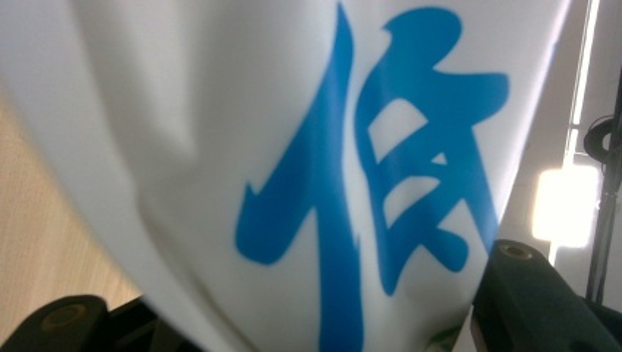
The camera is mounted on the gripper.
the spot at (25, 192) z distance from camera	13.5 cm
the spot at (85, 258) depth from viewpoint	17.7 cm
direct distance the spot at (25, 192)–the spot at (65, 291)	6.3 cm
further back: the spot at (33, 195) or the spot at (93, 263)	The spot at (93, 263)
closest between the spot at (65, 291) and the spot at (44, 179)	The spot at (44, 179)
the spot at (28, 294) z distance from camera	14.5 cm
